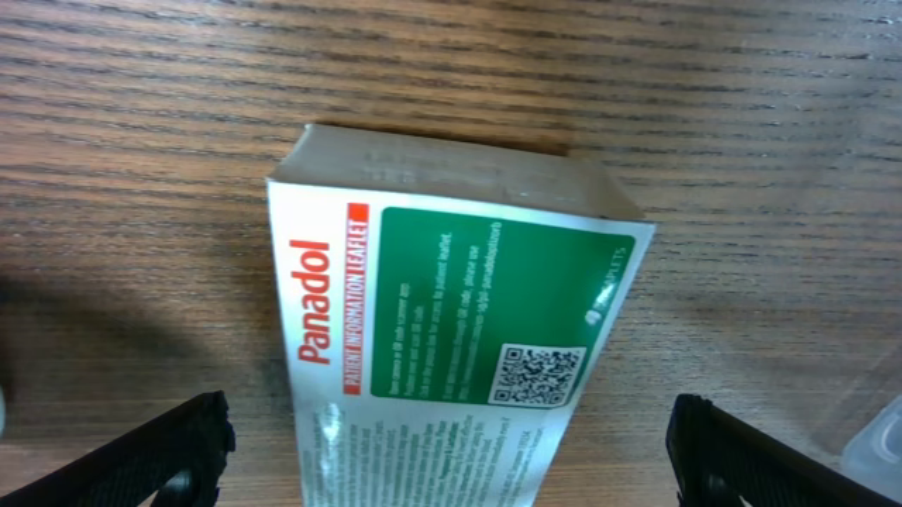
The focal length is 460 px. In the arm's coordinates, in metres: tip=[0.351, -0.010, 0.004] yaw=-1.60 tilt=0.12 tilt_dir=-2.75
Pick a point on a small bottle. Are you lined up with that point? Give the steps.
Small bottle: at (871, 452)
Where the gripper would land: (448, 416)
Offset right in the picture ≈ 0.138 m
Offset up in the picture ≈ -0.051 m
Picture right, in the arm's axes = (cos(yaw), sin(yaw)) = (cos(-1.60), sin(-1.60)) = (-0.029, -1.000)
Picture up, in the arm's axes = (-sin(yaw), cos(yaw)) = (1.000, -0.029)
Move = offset right × picture right + offset up × picture up = 0.138 × (-0.029, -1.000) + (-0.051) × (1.000, -0.029) = (-0.055, -0.137) m
New position = tip + move = (0.351, -0.010) + (-0.055, -0.137) = (0.296, -0.147) m
Length of the move = √((-0.055)² + (-0.137)²) = 0.148 m
Lined up (within 0.02 m)? 0.148 ≥ 0.02, so no
